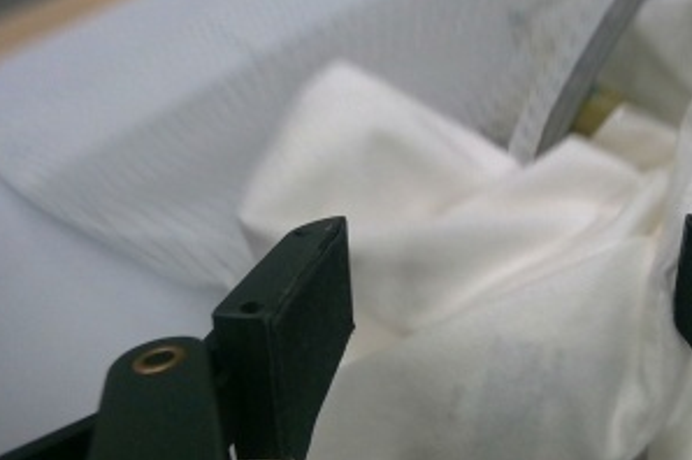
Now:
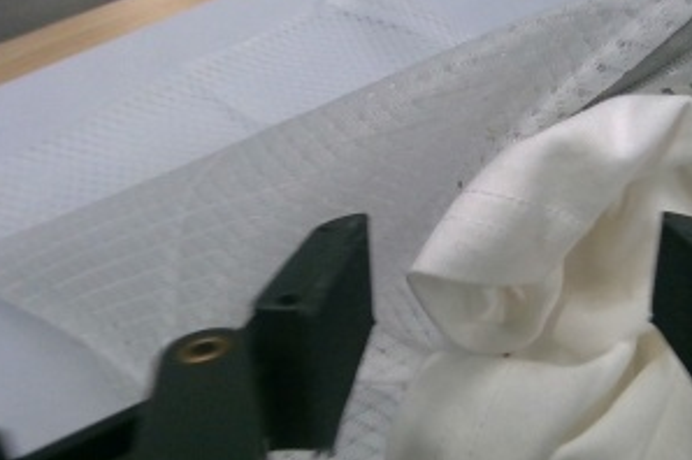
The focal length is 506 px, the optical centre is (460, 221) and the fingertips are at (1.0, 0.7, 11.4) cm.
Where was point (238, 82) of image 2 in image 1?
[254, 21]
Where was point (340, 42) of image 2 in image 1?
out of view
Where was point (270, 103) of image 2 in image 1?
[284, 37]
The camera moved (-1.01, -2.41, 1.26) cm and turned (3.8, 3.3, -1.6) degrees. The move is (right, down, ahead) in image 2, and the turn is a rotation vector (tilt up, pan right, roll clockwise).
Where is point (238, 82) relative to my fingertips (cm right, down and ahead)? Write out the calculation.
Match in image 1: (254, 21)
Lens distortion: small
With the camera's turn undone = (254, 21) rotated by (-3.8, -3.3, 1.6) degrees = (230, 48)
Shift in y = 48 - 82 = -34 px
Pixels from centre = 48 - 221 = -173 px
Depth = (focal length * move down - pixels from centre * move ahead) / shift = (506 * (-2.41) - (-173) * 1.26) / (-34) = (-1219.46 - (-217.98)) / (-34) = -1001.48 / (-34) = 29.5 cm
Right of the camera = (x - centre x) * depth / focal length = (238 - 460) * 29.5 / 506 = -12.9 cm
Down from the camera = (y - centre y) * depth / focal length = (82 - 221) * 29.5 / 506 = -8.1 cm
Offset = (right, down, depth) - fingertips = (-12.9, -8.1, 29.5) - (1.0, 0.7, 11.4) = (-13.9, -8.8, 18.1) cm
Between the fingers? no
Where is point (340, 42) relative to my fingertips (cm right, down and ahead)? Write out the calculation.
Match in image 1: out of view, so can't triangulate
Estimated depth: about 32.2 cm
Right of the camera = (x - centre x) * depth / focal length = (340 - 460) * 32.2 / 506 = -7.6 cm
Down from the camera = (y - centre y) * depth / focal length = (42 - 221) * 32.2 / 506 = -11.4 cm
Offset = (right, down, depth) - fingertips = (-7.6, -11.4, 32.2) - (1.0, 0.7, 11.4) = (-8.6, -12.1, 20.8) cm
Between the fingers? no
